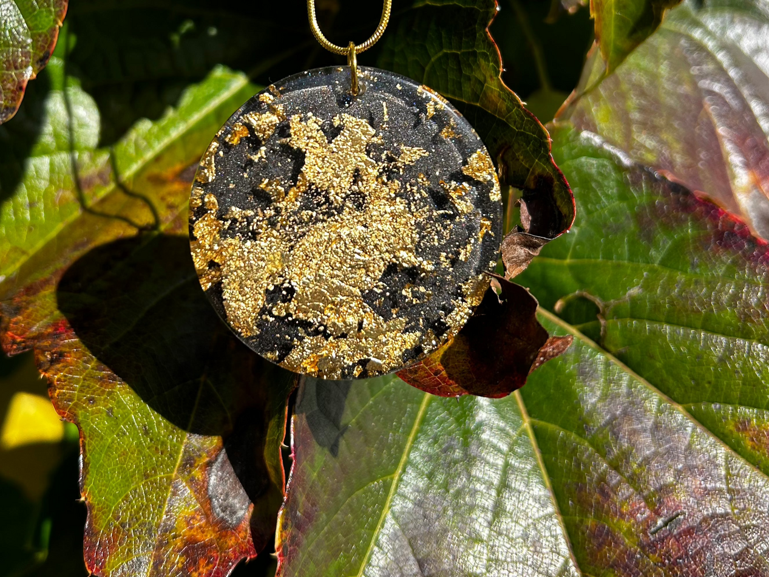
Need depth of the spot at x=20, y=17 from the camera. About 5.9 inches.
Give me the depth of the curled leaf @ x=454, y=53. About 6.6 inches.
does the gold foil fleck @ x=482, y=172 exceed 11 inches in distance from the camera
(yes/no) No.
Quick one: the red leaf @ x=490, y=349 nearer the lens than the spot at x=137, y=42? (yes/no) Yes.
What is the direct line distance between the gold foil fleck @ x=482, y=172 and the curled leaf @ x=454, y=53? About 0.7 inches.
Tell me the distance from the camera to the black resin pendant @ x=346, y=221. About 6.3 inches.
distance from the black resin pendant @ x=346, y=221 to the red leaf @ x=490, y=349? About 1.0 inches.
